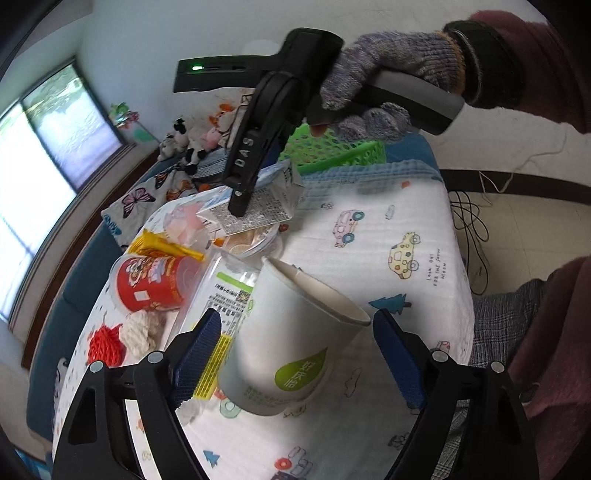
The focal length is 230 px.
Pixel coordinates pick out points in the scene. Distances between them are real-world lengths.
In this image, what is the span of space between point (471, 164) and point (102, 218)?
223.1 cm

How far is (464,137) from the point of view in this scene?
0.748 meters

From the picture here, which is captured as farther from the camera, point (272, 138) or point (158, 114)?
point (158, 114)

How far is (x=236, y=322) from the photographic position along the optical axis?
14.4 cm

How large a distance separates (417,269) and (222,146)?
1.258 meters

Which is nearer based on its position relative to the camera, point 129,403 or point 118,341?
point 129,403

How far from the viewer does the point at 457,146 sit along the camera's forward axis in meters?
0.801

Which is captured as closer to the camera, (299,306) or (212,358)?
(299,306)

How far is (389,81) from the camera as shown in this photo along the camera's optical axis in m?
0.114

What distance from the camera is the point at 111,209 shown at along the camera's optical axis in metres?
0.942

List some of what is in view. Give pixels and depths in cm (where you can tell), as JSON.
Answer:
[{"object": "white paper cup", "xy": [296, 343], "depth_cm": 9.7}, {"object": "red net", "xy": [105, 343]}, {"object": "yellow label", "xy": [218, 307]}, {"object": "white wad", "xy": [142, 331], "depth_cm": 20.7}]

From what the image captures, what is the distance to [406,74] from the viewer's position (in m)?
0.107

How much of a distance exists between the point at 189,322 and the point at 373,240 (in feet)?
0.557

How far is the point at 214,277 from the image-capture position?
13.6cm

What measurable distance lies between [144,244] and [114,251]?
112.0 centimetres

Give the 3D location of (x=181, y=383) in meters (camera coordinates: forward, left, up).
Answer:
(0.063, 0.040, -0.047)

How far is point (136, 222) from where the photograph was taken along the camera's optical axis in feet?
3.295

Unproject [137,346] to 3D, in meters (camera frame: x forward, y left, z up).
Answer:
(0.197, 0.179, -0.108)
